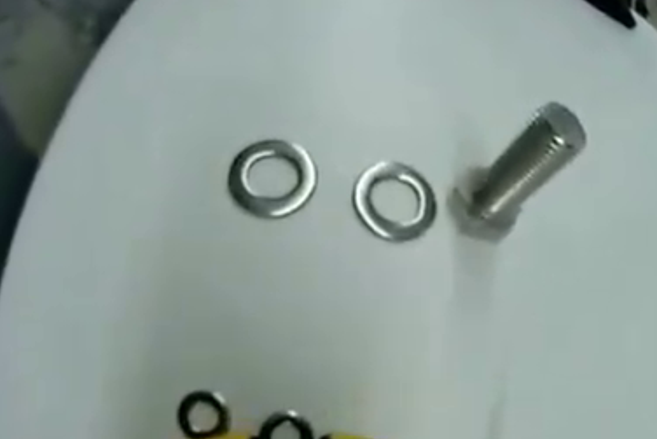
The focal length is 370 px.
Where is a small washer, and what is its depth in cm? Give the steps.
Position in the image: (268, 207)
Edges: (229, 179), (315, 179)
Size in pixels = 315 - 229 = 86 px
Physical size ≈ 3.5 cm
Distance = focal length * physical size / size in pixels = 370 * 3.5 / 86 = 15.1 cm
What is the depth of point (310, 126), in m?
0.154
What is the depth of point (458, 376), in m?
0.123
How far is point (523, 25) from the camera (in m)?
0.184
